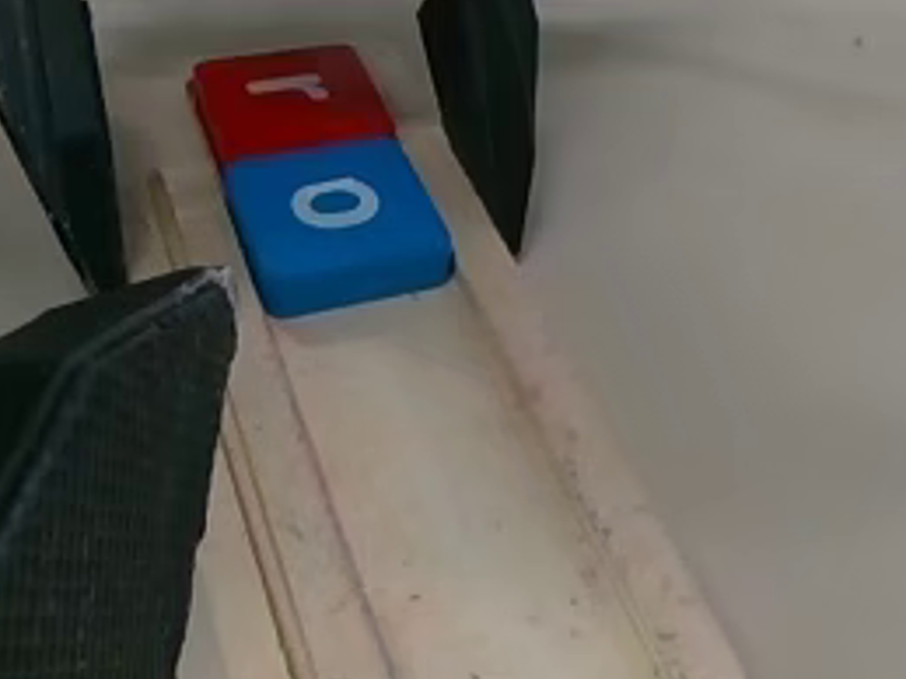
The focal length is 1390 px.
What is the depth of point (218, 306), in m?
0.095
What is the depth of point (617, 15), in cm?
30.5
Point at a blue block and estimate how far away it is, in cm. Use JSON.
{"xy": [337, 222], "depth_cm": 22.6}
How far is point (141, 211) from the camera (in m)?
0.233
